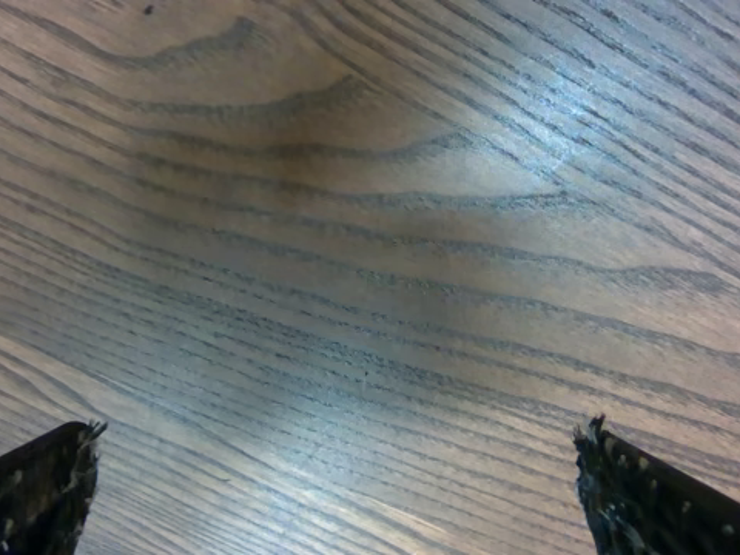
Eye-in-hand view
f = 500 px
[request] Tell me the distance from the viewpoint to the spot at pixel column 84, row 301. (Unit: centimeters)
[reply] 15.2 centimeters.
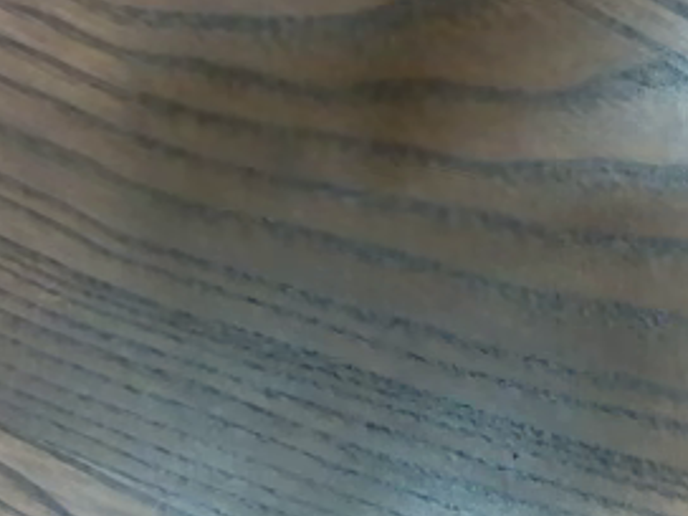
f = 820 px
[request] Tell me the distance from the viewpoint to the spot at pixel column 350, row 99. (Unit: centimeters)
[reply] 14.1 centimeters.
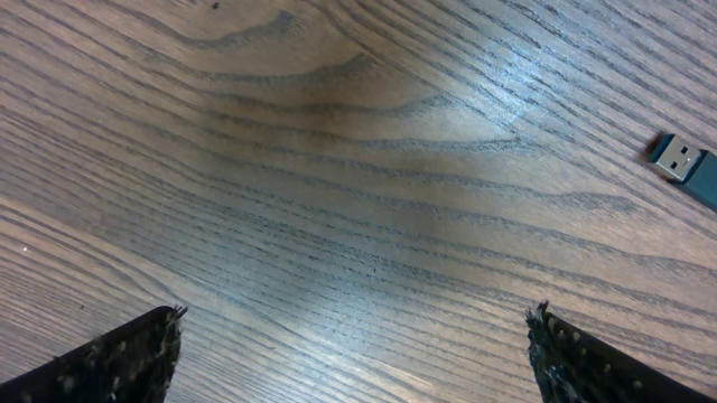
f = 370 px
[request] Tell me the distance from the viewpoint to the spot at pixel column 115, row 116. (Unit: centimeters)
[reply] 14.3 centimeters.
